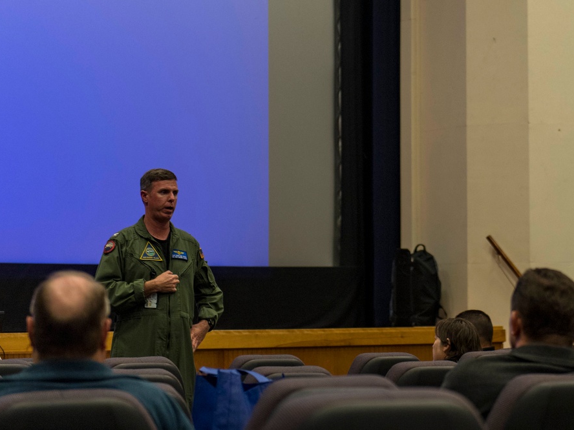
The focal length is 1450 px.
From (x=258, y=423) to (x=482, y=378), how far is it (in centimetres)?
96

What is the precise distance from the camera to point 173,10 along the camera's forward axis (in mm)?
10776

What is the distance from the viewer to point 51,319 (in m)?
2.66

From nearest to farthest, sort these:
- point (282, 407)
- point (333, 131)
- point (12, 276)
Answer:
point (282, 407)
point (12, 276)
point (333, 131)

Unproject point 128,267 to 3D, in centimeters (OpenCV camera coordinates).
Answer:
(-71, 24, 646)

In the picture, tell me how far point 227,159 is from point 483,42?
214cm

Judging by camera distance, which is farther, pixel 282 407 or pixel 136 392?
pixel 136 392

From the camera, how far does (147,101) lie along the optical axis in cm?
1058

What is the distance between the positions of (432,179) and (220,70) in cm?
192

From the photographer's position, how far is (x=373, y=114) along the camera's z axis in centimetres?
1162

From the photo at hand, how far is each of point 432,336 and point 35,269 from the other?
9.03ft

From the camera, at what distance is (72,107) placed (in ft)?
33.5

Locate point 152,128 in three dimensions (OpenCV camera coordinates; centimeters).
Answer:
(-98, -64, 1057)

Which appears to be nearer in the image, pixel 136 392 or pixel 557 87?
pixel 136 392

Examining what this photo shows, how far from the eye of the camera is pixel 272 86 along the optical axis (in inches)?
446

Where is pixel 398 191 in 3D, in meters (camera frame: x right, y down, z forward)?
(0.91, -0.19, 11.79)

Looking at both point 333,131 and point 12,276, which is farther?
point 333,131

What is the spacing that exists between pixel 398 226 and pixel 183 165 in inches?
79.6

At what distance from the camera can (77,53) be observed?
405 inches

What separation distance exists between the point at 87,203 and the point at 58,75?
931 mm

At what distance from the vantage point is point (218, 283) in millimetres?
10780

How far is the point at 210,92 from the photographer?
35.8ft

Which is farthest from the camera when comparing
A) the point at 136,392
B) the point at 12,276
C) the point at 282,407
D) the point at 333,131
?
the point at 333,131
